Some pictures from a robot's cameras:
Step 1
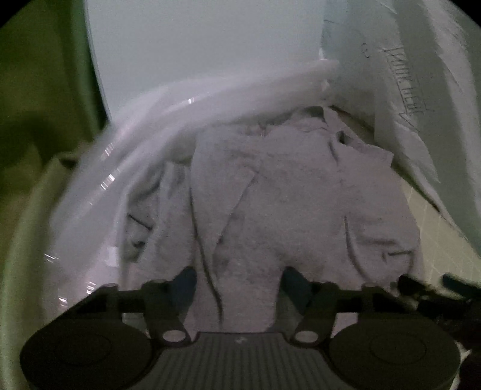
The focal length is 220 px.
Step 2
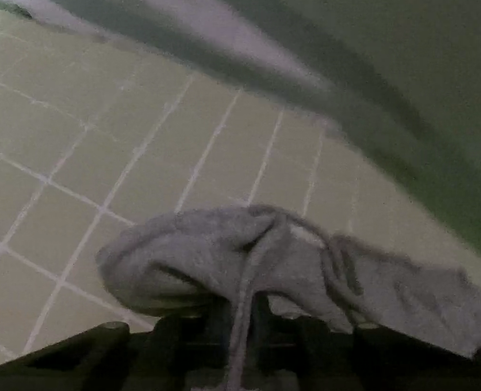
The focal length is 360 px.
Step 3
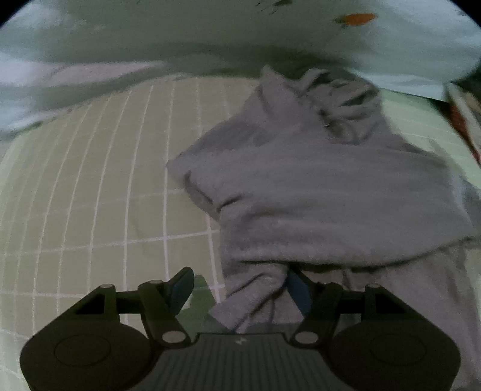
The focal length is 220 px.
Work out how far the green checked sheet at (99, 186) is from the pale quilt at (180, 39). My estimate is 25.7 cm.
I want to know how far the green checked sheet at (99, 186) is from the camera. Close to 20.6 cm.
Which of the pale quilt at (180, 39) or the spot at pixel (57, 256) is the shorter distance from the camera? The spot at pixel (57, 256), I think.
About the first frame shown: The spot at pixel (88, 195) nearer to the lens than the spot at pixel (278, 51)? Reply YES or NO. YES.
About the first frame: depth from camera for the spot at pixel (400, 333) Its depth is about 4.8 cm.
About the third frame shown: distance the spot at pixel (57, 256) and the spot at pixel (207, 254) Around 15.5 cm, point to point.
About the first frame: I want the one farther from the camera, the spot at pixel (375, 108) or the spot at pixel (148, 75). The spot at pixel (375, 108) is more distant.
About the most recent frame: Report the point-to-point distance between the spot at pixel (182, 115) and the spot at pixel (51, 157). Around 20.6 cm, point to point.
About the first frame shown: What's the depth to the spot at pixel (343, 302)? Close to 8.0 cm.
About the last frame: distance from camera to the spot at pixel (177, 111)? 27.3 cm from the camera.
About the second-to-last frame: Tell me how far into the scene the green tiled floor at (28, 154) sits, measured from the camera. Close to 17.2 cm.
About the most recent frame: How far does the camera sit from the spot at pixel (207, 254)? Approximately 17.7 cm.
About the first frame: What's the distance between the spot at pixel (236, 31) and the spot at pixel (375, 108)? Roughly 25.7 cm.
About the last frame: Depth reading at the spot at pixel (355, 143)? 24.0 cm or so.
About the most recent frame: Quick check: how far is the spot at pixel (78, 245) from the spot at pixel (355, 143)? 32.7 cm
